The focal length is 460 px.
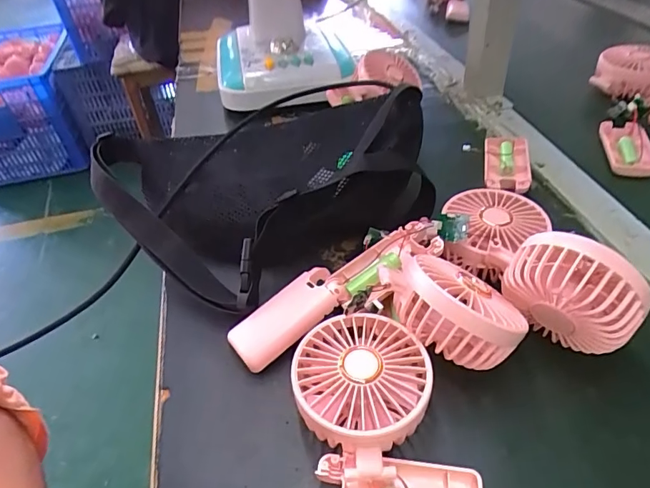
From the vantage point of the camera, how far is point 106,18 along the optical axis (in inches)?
63.98

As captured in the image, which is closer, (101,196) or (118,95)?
(101,196)

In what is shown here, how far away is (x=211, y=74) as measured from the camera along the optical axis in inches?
29.73

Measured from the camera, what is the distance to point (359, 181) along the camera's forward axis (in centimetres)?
37.5

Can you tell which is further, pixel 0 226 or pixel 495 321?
pixel 0 226

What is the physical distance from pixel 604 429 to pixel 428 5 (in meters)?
0.66

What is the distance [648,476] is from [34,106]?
2087mm

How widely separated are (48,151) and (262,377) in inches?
73.71

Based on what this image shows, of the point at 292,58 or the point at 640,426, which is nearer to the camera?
the point at 640,426

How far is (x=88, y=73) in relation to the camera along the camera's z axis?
1.77 metres

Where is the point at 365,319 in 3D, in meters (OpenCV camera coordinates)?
(0.028, 0.053, 0.320)

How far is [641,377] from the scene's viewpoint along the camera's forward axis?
312 mm

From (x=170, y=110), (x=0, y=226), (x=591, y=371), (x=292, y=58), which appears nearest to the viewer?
(x=591, y=371)

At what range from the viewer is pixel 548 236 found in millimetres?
300

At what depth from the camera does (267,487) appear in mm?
282

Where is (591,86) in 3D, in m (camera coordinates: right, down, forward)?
(0.335, -0.198, 0.576)

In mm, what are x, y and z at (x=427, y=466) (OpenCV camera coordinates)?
(61, 131, 271)

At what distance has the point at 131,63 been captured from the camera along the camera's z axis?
5.158ft

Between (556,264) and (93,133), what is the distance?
2.02 m

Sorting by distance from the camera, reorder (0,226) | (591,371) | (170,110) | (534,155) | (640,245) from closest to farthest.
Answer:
(591,371) → (640,245) → (534,155) → (170,110) → (0,226)

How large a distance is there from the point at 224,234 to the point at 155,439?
18.1 cm

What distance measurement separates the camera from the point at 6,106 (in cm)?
175.1

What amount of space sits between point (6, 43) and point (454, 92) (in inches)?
91.52
